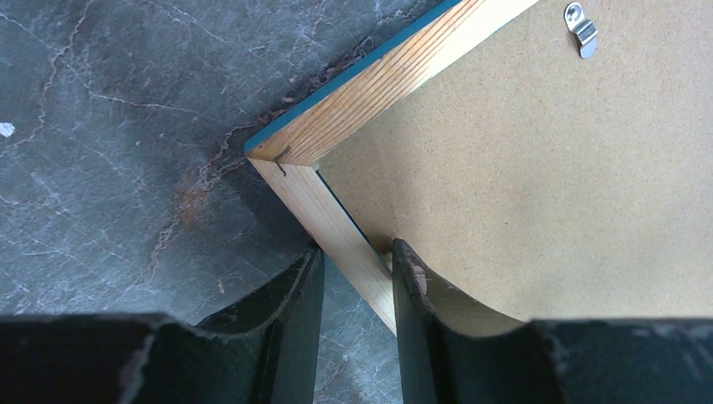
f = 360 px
Straight-line range from the fingertips to the plain brown backing board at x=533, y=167: 8.4 cm.
The separation between the fingertips and the metal clip measures 12.3 cm.
